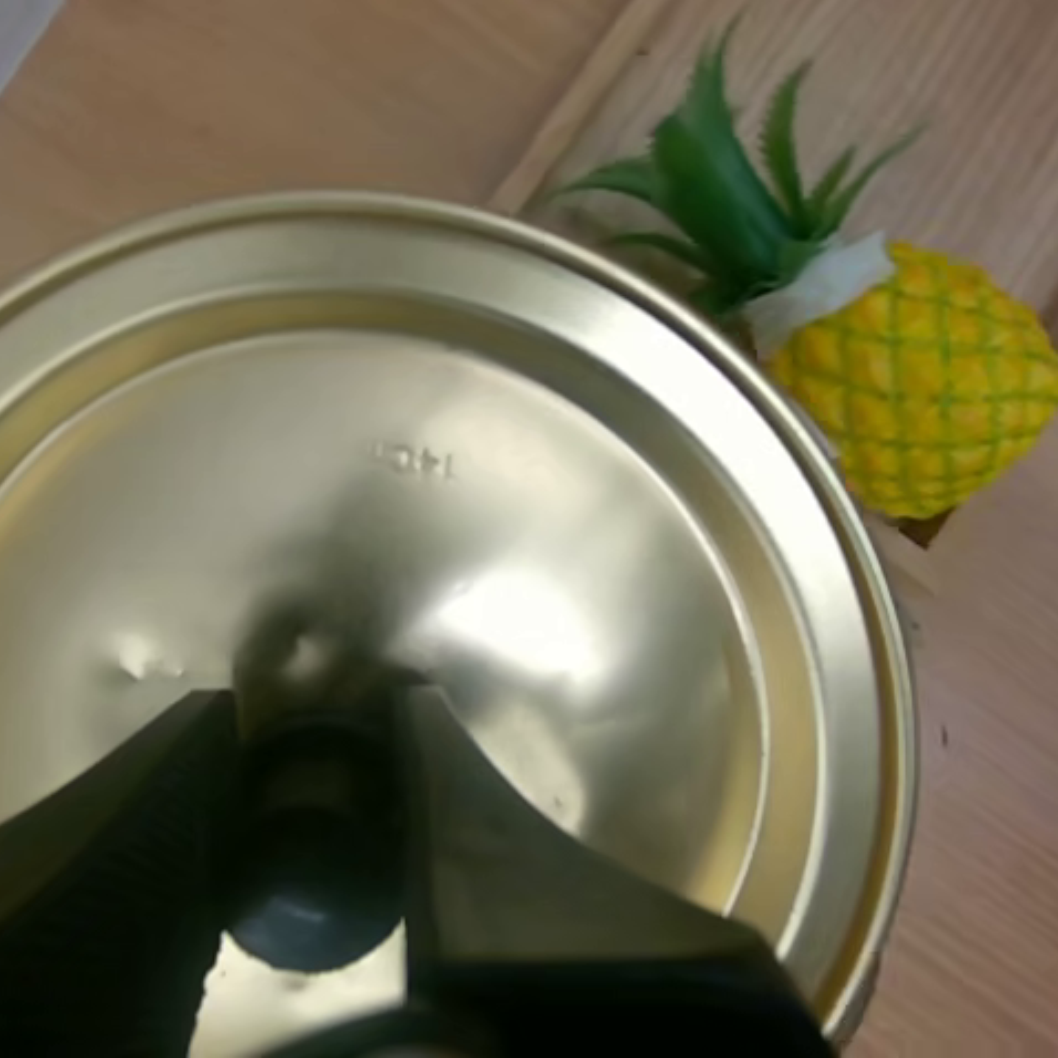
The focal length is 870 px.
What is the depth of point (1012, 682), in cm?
25.5
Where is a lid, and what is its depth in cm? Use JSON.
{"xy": [406, 421], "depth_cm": 13.3}
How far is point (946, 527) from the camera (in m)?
0.23
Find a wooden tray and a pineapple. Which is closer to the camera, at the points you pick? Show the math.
Wooden tray: at (1005, 74), depth: about 25.4 cm
Pineapple: at (930, 377), depth: about 19.5 cm
Comparison: 19.5 < 25.4
Answer: pineapple
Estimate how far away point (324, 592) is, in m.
0.14
